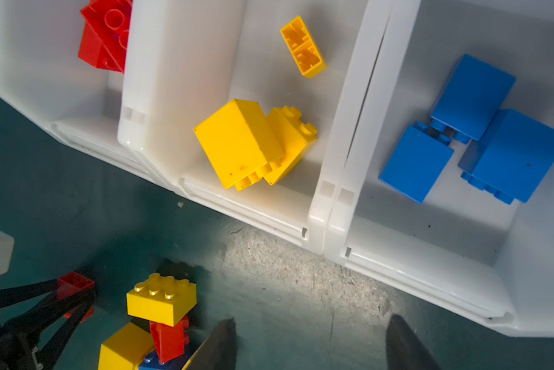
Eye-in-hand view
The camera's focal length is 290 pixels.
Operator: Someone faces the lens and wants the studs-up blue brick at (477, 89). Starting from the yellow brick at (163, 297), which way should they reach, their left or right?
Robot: left
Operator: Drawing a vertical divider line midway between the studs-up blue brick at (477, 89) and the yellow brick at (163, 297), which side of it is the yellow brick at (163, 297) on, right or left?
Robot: left
